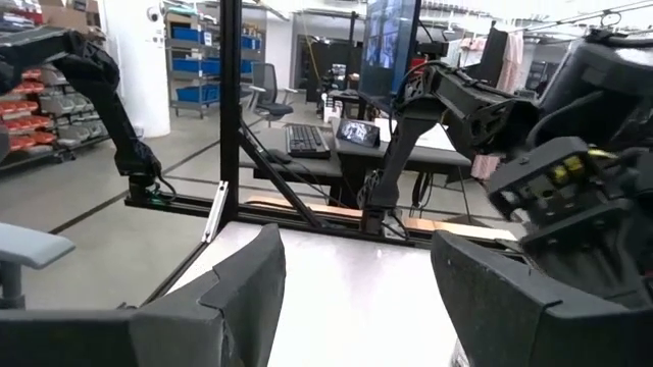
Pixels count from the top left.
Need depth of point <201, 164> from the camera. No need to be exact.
3.57 meters

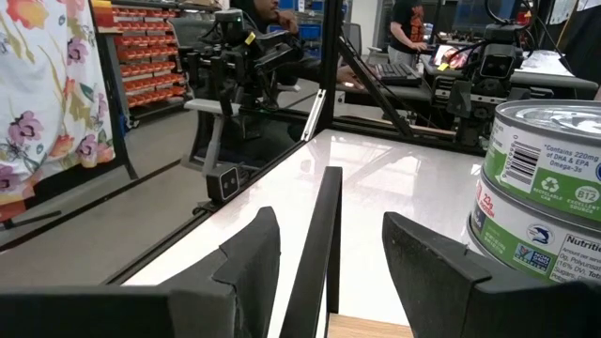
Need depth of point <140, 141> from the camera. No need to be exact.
2.86 meters

